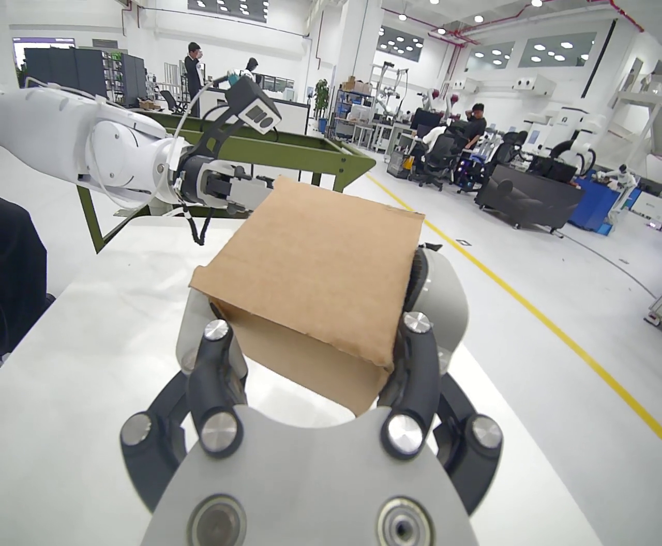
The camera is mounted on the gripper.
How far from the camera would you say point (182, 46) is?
4.96 meters
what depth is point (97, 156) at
0.28 meters
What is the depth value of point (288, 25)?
5.19 meters
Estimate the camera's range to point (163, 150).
0.29 meters
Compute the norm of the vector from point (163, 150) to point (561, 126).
3.99 meters
